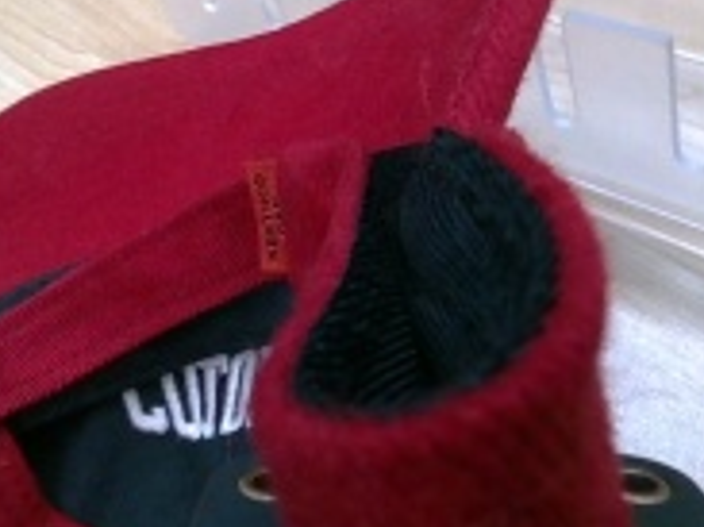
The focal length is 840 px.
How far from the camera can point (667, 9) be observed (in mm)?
276

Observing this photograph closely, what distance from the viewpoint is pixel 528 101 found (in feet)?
0.819

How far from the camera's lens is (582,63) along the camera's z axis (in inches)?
8.73

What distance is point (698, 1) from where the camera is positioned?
0.266 meters

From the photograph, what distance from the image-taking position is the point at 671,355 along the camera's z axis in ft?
0.739

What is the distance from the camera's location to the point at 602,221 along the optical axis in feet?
0.842

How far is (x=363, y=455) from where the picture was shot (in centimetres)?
4.2

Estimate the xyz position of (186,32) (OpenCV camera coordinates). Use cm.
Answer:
(-7.0, -9.7, 36.0)

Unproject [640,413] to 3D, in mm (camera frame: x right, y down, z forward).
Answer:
(76, 39, 218)

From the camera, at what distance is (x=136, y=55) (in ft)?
1.229

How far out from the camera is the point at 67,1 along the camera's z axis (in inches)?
16.36

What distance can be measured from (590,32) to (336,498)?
0.190 m

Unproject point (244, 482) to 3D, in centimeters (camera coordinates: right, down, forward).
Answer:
(-1.0, 2.1, 8.0)
